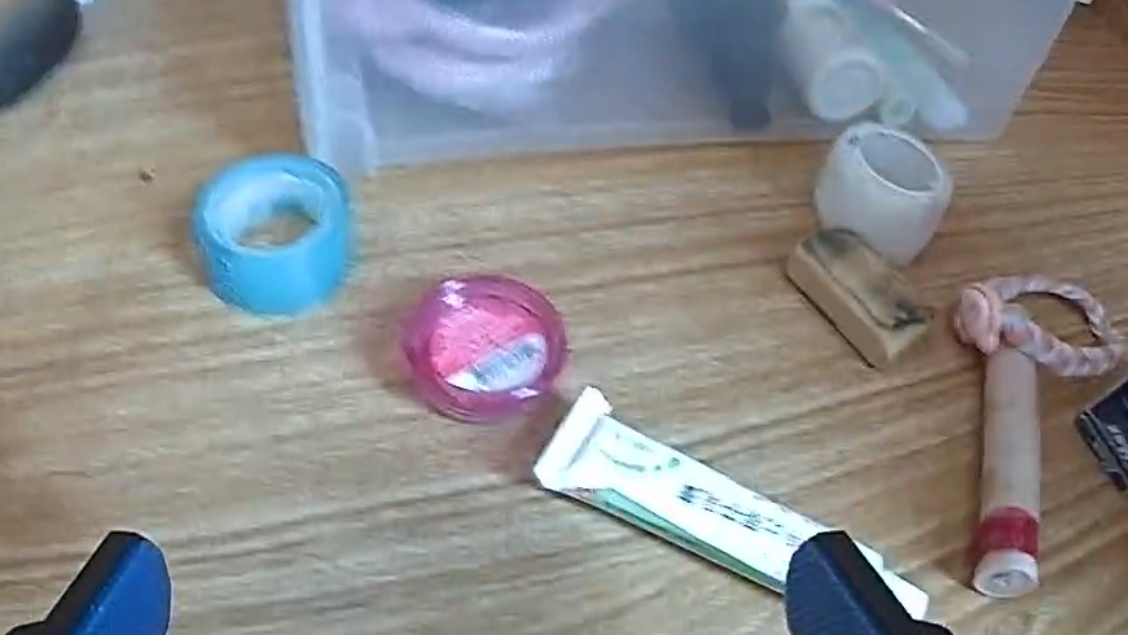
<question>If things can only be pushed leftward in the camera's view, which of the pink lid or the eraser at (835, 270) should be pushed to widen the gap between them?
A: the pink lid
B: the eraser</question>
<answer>A</answer>
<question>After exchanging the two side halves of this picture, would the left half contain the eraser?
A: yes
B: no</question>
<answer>A</answer>
